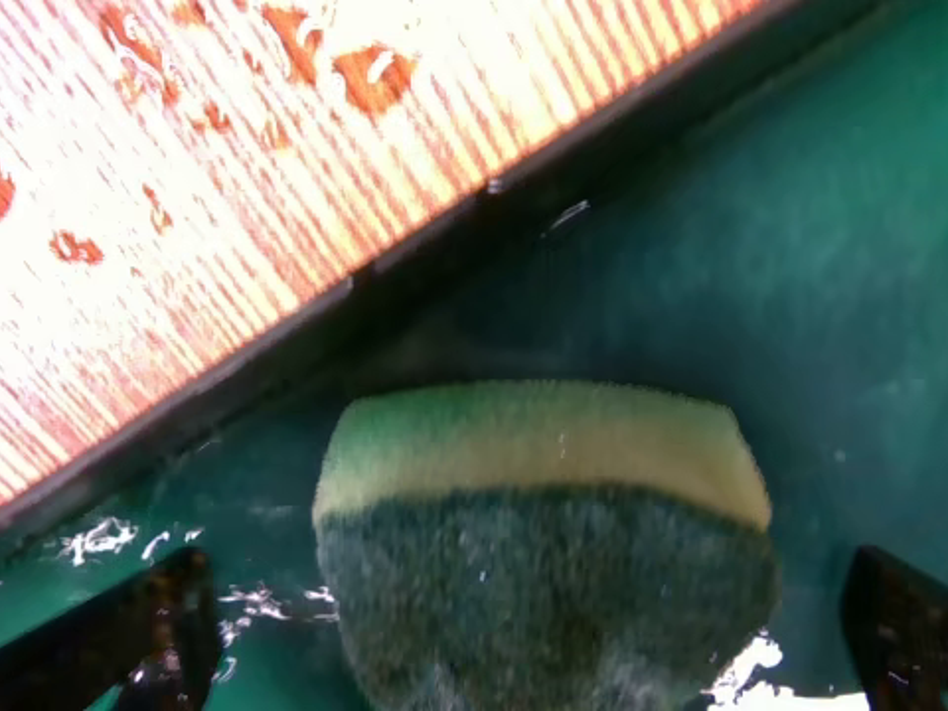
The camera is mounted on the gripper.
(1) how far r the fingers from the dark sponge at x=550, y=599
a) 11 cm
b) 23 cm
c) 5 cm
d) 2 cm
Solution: d
